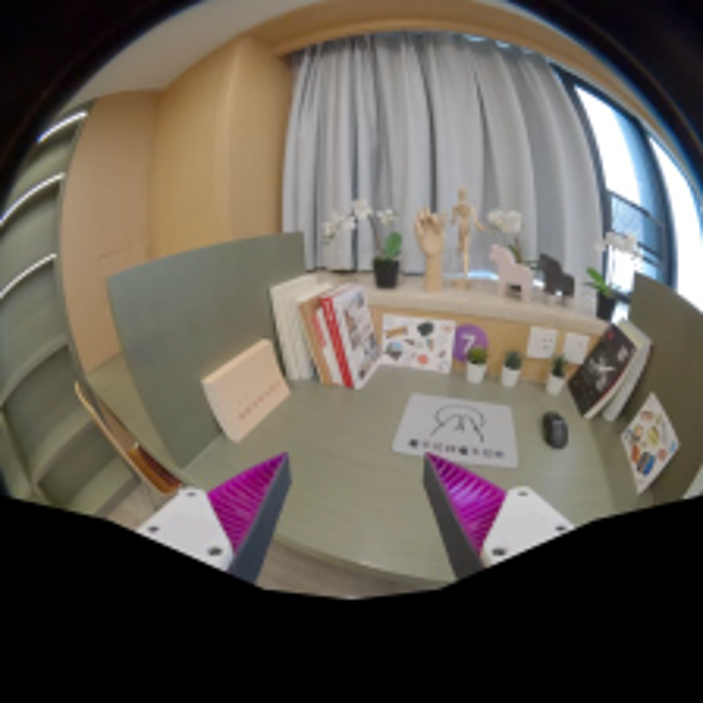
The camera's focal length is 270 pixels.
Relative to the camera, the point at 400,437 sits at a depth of 52.9 cm.
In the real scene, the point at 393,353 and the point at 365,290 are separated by 20.2 cm, point to point.
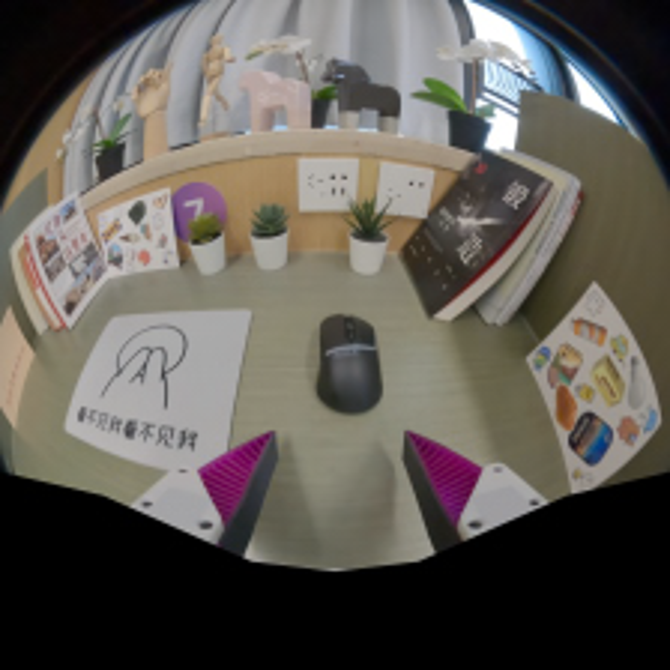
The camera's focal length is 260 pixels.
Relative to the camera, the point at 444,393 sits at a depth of 24.2 cm.
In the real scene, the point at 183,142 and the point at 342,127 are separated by 48.4 cm, point to point.
